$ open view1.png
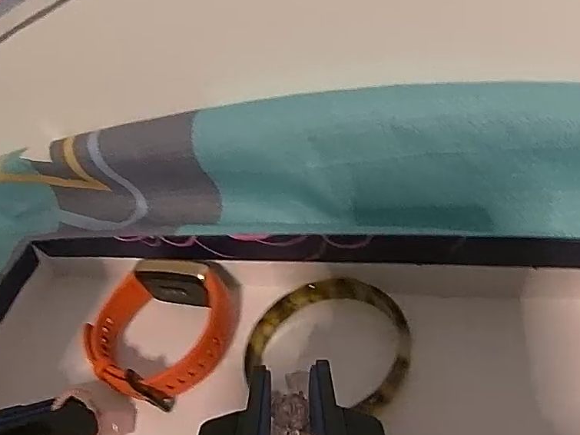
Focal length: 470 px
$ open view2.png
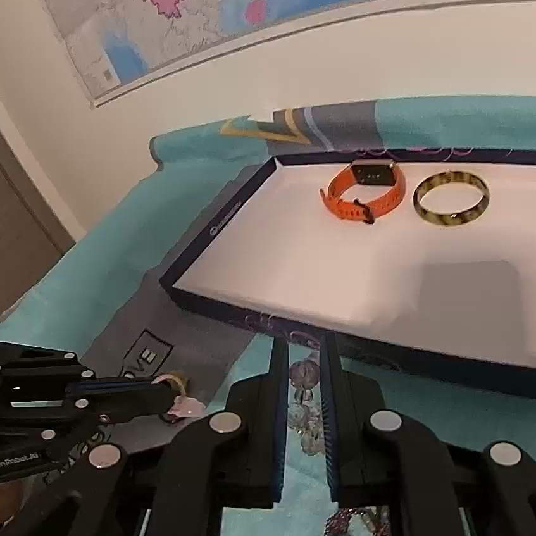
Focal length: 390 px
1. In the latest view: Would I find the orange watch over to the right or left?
Right.
